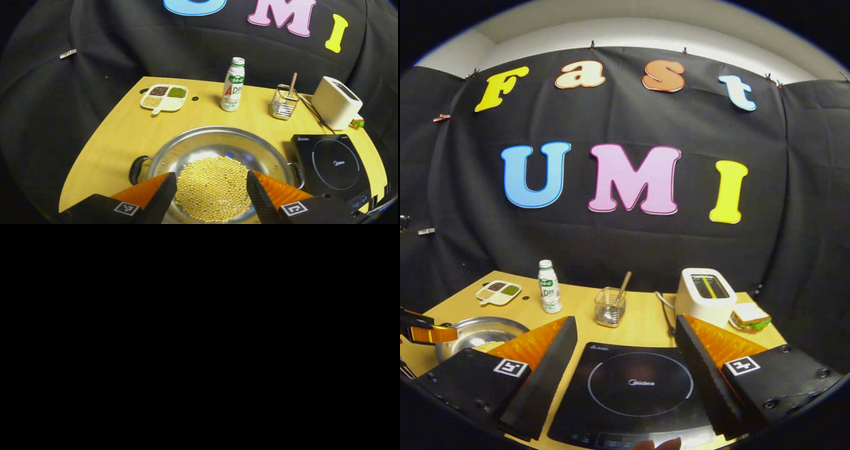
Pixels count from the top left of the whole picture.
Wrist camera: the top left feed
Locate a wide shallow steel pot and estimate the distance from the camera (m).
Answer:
[217, 141], 0.349 m

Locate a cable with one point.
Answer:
(315,114)

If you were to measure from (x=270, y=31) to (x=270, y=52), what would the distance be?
0.119 m

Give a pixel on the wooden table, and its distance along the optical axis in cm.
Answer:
(124,132), 39.7 cm

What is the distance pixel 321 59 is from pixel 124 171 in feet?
3.309

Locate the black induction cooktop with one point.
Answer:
[333,164]

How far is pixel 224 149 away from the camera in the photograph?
352 millimetres

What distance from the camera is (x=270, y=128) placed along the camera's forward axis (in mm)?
433

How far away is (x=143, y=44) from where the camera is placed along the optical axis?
0.596 meters

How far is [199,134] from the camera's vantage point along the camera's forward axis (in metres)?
0.332

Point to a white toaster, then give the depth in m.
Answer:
[336, 102], 0.370 m

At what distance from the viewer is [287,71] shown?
0.635 metres

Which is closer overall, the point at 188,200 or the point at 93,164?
the point at 188,200

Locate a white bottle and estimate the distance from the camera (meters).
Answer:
(232, 85), 0.437 meters

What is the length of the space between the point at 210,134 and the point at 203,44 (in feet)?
1.577

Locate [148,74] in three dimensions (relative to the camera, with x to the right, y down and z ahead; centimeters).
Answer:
(-26.2, -21.4, 70.3)

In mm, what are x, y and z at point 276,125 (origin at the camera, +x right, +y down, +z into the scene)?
(260, 53, 446)

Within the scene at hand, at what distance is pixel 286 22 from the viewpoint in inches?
18.28

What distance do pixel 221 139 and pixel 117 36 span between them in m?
0.699

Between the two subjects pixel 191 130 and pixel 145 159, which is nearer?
pixel 145 159

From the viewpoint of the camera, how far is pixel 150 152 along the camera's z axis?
35.4cm

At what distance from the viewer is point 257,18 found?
18.97 inches

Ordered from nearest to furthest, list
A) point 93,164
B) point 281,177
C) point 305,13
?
1. point 281,177
2. point 93,164
3. point 305,13
